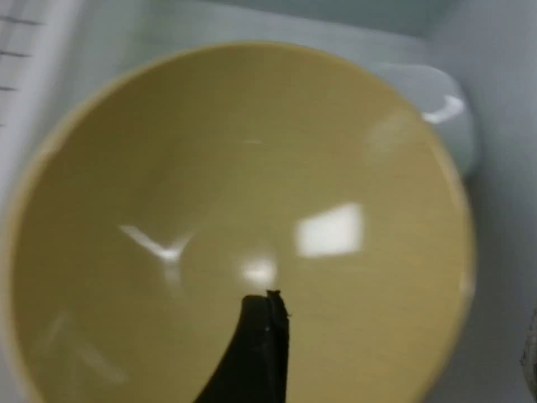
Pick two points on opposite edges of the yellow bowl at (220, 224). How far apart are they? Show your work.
Physical span ≈ 22.4 cm
Edge pixels: (12, 223), (470, 223)
Span in pixels = 470 − 12 = 458 px
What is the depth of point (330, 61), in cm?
28.8
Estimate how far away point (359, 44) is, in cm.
56.1
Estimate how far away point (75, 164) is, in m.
0.269
